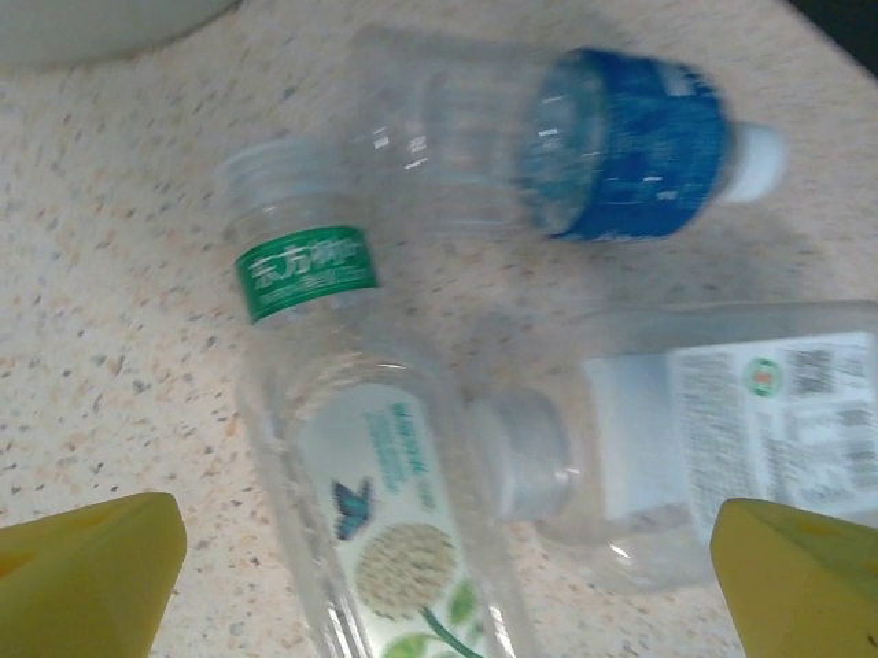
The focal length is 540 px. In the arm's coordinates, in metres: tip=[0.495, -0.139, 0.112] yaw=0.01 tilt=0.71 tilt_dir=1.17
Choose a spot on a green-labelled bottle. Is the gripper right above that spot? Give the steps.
Green-labelled bottle: pixel (364, 480)
Where the gripper would land: (397, 496)
Error right in the image ~ -0.008 m
Error up in the image ~ 0.004 m
Image right, in the arm's axes = (cos(yaw), sin(yaw)) = (cos(0.01), sin(0.01)) = (1.000, 0.010)
Image up, in the arm's axes = (-sin(yaw), cos(yaw)) = (-0.010, 1.000)
Move = error right * image right + error up * image up = -0.008 * (1.000, 0.010) + 0.004 * (-0.010, 1.000) = (-0.008, 0.004) m
New position = tip + move = (0.495, -0.139) + (-0.008, 0.004) = (0.487, -0.135) m
Distance to move = sqrt((-0.008)**2 + 0.004**2) = 0.009 m
Lined up (within 0.02 m)? 0.009 < 0.02, so yes
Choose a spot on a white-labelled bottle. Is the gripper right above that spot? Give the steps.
White-labelled bottle: pixel (748, 411)
Where the gripper would land: (397, 496)
Error right in the image ~ 0.116 m
Error up in the image ~ 0.021 m
Image right, in the arm's axes = (cos(yaw), sin(yaw)) = (cos(0.01), sin(0.01)) = (1.000, 0.010)
Image up, in the arm's axes = (-sin(yaw), cos(yaw)) = (-0.010, 1.000)
Move = error right * image right + error up * image up = 0.116 * (1.000, 0.010) + 0.021 * (-0.010, 1.000) = (0.116, 0.022) m
New position = tip + move = (0.495, -0.139) + (0.116, 0.022) = (0.611, -0.117) m
Distance to move = sqrt(0.116**2 + 0.022**2) = 0.118 m
Lined up (within 0.02 m)? 0.118 >= 0.02, so no
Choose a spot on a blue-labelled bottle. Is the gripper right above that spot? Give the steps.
Blue-labelled bottle: pixel (618, 144)
Where the gripper would land: (397, 496)
Error right in the image ~ 0.065 m
Error up in the image ~ 0.098 m
Image right, in the arm's axes = (cos(yaw), sin(yaw)) = (cos(0.01), sin(0.01)) = (1.000, 0.010)
Image up, in the arm's axes = (-sin(yaw), cos(yaw)) = (-0.010, 1.000)
Move = error right * image right + error up * image up = 0.065 * (1.000, 0.010) + 0.098 * (-0.010, 1.000) = (0.064, 0.099) m
New position = tip + move = (0.495, -0.139) + (0.064, 0.099) = (0.559, -0.040) m
Distance to move = sqrt(0.064**2 + 0.099**2) = 0.118 m
Lined up (within 0.02 m)? 0.118 >= 0.02, so no
